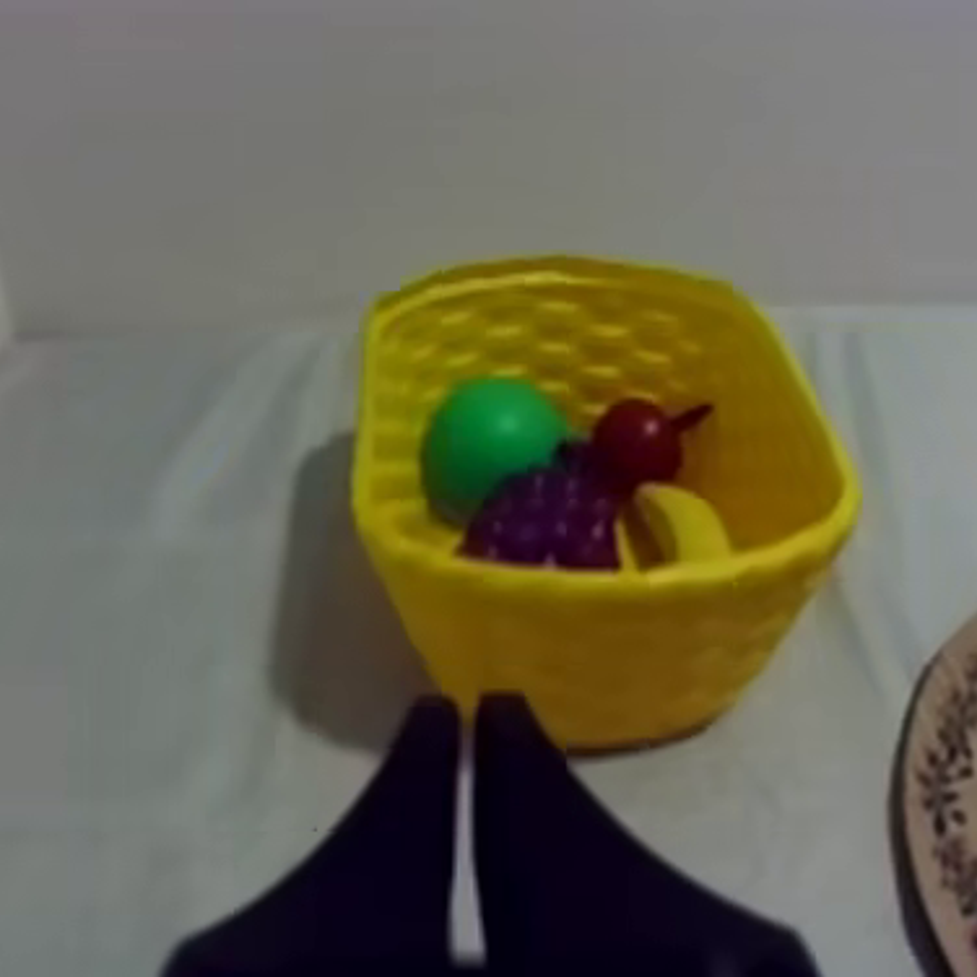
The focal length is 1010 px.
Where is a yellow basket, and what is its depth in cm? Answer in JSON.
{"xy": [609, 650], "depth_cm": 34.9}
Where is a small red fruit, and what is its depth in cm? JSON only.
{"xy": [635, 435], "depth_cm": 49.5}
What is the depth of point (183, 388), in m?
0.648
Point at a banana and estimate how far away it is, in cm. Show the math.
Pixel: (687, 528)
Endpoints: (650, 537), (714, 509)
Size in pixels = √((714 - 650)² + (537 - 509)²) = 70 px
Actual size ≈ 3.3 cm
Depth = focal length · actual size / size in pixels = 1010 · 3.3 / 70 = 47.6 cm
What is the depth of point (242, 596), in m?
0.487
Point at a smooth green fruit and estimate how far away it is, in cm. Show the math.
Pixel: (492, 437)
Endpoints: (423, 479), (545, 394)
Size in pixels = √((545 - 423)² + (479 - 394)²) = 149 px
Actual size ≈ 7.3 cm
Depth = focal length · actual size / size in pixels = 1010 · 7.3 / 149 = 49.5 cm
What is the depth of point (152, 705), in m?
0.436
